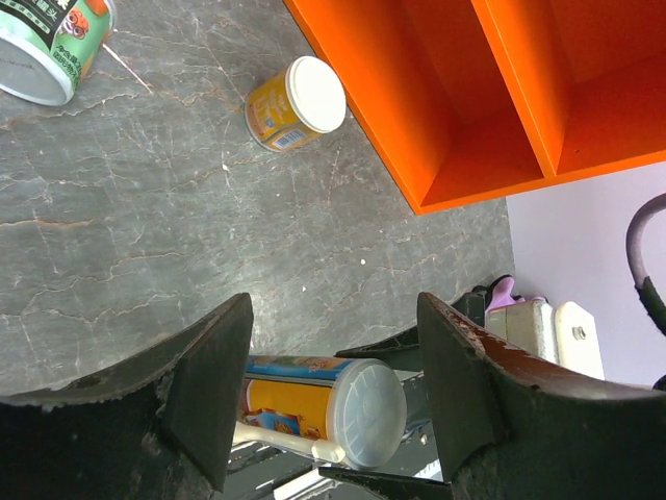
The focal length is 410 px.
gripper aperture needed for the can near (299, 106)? 6.2 centimeters
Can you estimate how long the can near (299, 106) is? 9.4 centimeters
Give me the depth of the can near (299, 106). 33.9 centimeters
